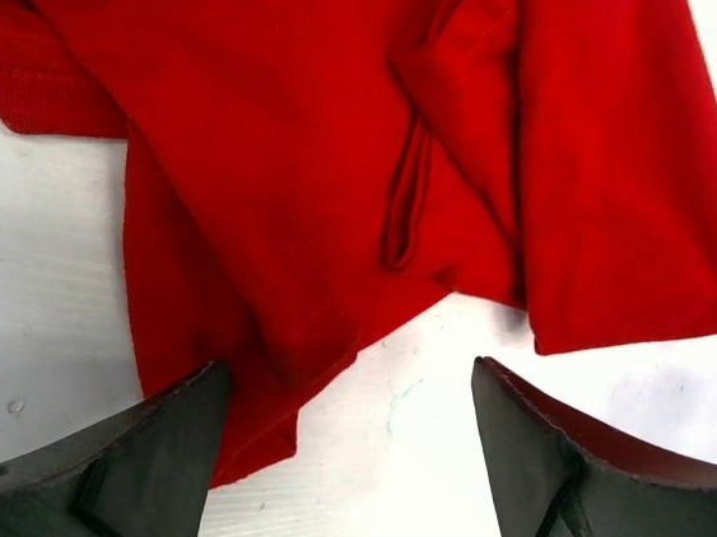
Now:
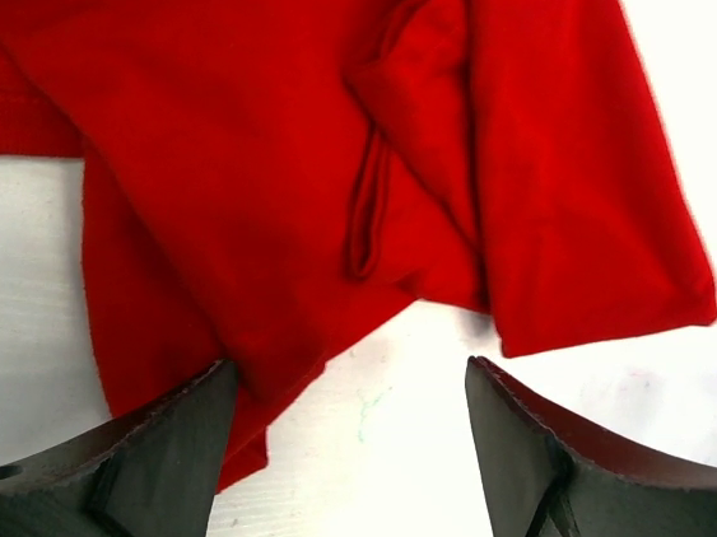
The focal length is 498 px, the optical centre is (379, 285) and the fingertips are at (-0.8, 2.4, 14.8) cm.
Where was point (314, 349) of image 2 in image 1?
[347, 338]
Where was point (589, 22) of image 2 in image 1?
[647, 7]
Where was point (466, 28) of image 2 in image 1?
[518, 13]
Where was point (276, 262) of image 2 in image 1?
[314, 250]
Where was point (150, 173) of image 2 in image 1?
[192, 156]
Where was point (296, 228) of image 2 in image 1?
[334, 216]
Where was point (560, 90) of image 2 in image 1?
[612, 80]
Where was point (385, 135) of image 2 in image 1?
[428, 123]
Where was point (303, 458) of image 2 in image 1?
[331, 447]
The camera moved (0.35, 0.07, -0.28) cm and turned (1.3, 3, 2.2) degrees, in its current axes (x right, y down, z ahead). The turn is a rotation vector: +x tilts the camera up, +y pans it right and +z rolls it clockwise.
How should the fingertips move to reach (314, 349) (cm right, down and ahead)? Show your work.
In image 1: (347, 338)
Lens distortion: small
With the camera's turn undone = (347, 338) rotated by (-1.3, -3, -2.2) degrees = (323, 351)
Disparity in x = 323 - 314 = 9 px, too small to triangulate
Depth by eye ~ 16.8 cm
Right of the camera = (x - centre x) * depth / focal length = (314 - 379) * 16.8 / 498 = -2.2 cm
Down from the camera = (y - centre y) * depth / focal length = (349 - 285) * 16.8 / 498 = 2.2 cm
From the fingertips = (right, down, depth) - fingertips = (-2.2, 2.2, 16.8) - (-0.8, 2.4, 14.8) = (-1.4, -0.2, 2.0) cm
Would the fingertips close on that exact spot? no
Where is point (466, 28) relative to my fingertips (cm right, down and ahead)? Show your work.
In image 1: (518, 13)
Lens distortion: small
With the camera's turn undone = (518, 13) rotated by (-1.3, -3, -2.2) degrees = (479, 26)
Disparity in x = 479 - 466 = 13 px
Pixels from centre = 479 - 379 = 100 px
Depth = (focal length * move right - pixels from centre * move ahead) / disparity = (498 * 0.35 - 100 * (-0.28)) / 13 = (174.3 - (-28)) / 13 = 202.3 / 13 = 15.6 cm
Right of the camera = (x - centre x) * depth / focal length = (466 - 379) * 15.6 / 498 = 2.7 cm
Down from the camera = (y - centre y) * depth / focal length = (28 - 285) * 15.6 / 498 = -8.1 cm
From the fingertips = (right, down, depth) - fingertips = (2.7, -8.1, 15.6) - (-0.8, 2.4, 14.8) = (3.5, -10.5, 0.8) cm
Would the fingertips close on that exact spot? no
